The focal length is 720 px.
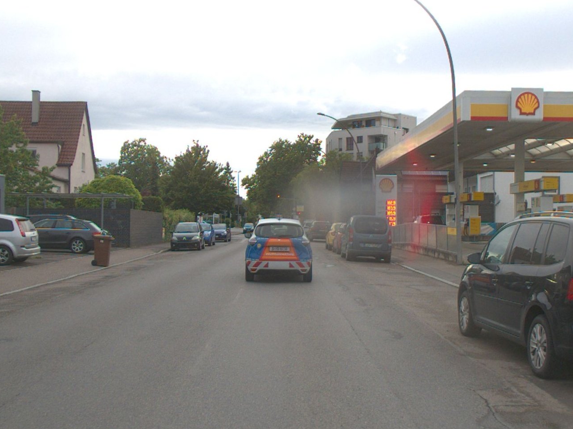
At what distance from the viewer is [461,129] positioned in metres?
31.0

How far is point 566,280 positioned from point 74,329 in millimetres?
7033

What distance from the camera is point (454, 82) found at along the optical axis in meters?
26.0

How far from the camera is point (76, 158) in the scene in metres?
56.6

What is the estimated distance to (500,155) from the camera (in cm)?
4297

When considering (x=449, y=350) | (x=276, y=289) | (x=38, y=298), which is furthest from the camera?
(x=276, y=289)

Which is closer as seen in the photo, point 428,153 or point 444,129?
point 444,129

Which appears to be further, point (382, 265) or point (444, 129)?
point (444, 129)

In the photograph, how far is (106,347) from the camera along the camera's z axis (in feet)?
29.2

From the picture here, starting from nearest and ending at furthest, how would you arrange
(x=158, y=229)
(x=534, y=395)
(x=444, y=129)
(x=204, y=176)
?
(x=534, y=395), (x=444, y=129), (x=158, y=229), (x=204, y=176)

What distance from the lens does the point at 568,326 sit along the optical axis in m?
6.86

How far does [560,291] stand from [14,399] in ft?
17.1

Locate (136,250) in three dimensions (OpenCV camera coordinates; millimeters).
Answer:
(-7640, 1760, 36611)

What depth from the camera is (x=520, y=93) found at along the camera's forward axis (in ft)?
88.0

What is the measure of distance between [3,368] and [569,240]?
6.15 m

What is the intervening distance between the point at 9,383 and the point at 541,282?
550cm

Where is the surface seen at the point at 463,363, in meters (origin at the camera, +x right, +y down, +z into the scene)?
(1.94, 1.56, 7.89)

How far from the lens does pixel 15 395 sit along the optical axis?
6511 mm

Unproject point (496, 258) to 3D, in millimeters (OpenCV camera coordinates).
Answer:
(2780, 550, 9510)

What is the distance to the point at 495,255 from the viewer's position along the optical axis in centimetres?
955

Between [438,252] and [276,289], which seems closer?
[276,289]

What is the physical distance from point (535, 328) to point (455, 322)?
3618mm

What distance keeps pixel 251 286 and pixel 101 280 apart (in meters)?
5.19
